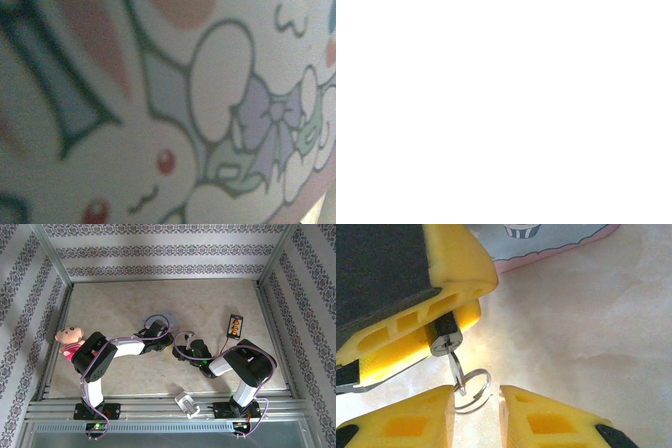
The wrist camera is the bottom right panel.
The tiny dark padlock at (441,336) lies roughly 3 cm from the fingertips.
